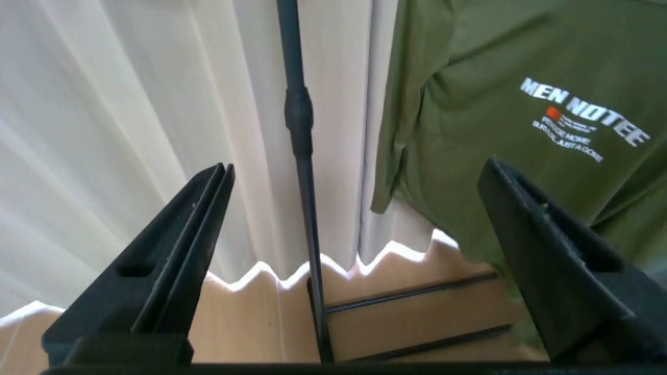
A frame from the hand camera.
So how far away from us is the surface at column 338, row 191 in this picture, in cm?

Looks like 84.7 centimeters.

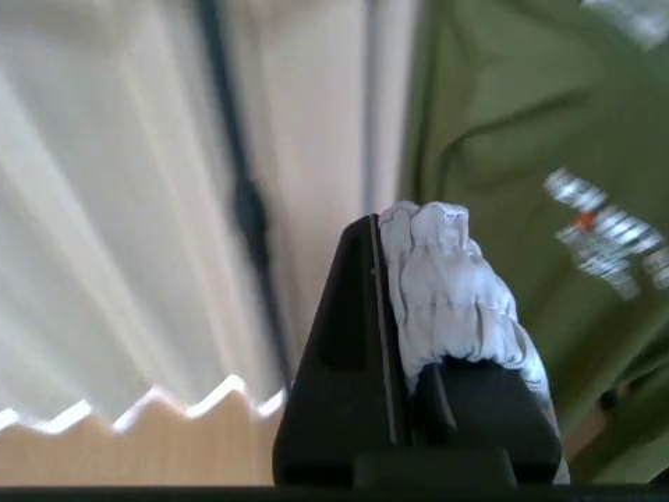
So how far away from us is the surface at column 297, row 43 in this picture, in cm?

Looks like 52.2 centimeters.

